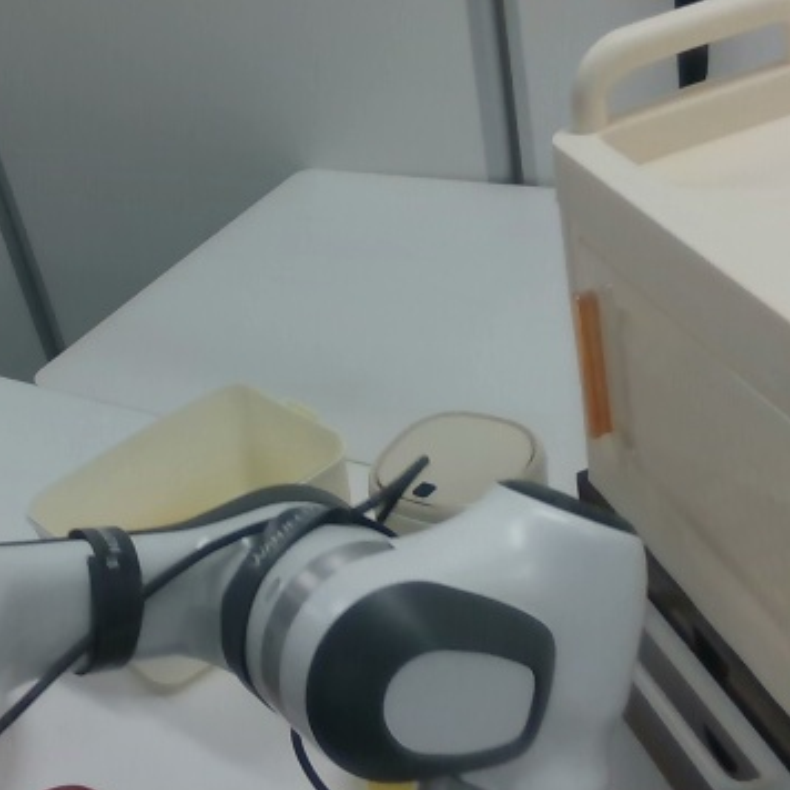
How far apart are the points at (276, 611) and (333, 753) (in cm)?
6.5
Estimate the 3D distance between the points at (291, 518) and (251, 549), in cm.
2.5
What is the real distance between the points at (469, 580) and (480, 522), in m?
0.034
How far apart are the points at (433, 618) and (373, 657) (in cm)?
2.9
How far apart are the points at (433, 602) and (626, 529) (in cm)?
10.5
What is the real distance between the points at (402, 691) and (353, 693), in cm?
2.0
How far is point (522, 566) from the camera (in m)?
0.576
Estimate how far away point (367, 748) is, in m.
0.547
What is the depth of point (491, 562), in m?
0.573
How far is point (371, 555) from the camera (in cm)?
57.7
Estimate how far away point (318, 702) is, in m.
0.547
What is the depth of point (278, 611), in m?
0.581
